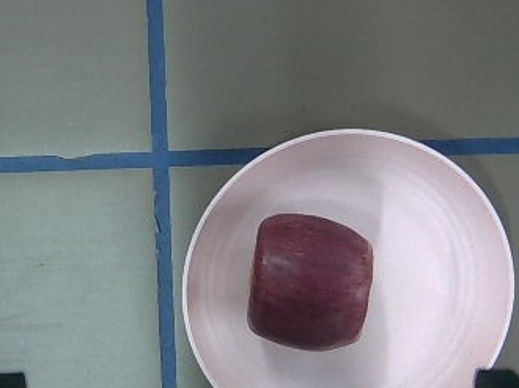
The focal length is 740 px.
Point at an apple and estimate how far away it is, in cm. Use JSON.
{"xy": [309, 283], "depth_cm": 38.4}
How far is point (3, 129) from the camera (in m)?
0.46
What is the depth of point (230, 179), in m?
0.43
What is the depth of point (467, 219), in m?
0.44
